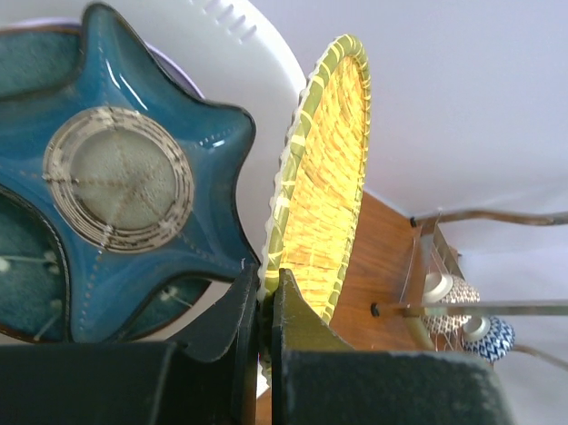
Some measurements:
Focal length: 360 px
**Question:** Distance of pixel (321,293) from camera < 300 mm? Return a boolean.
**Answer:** True

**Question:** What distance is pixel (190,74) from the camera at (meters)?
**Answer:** 0.312

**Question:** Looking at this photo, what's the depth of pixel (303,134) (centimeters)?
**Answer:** 11.7

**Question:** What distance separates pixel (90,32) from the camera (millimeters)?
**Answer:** 226

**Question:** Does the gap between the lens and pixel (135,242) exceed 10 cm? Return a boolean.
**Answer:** True

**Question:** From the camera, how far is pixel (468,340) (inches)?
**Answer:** 29.7

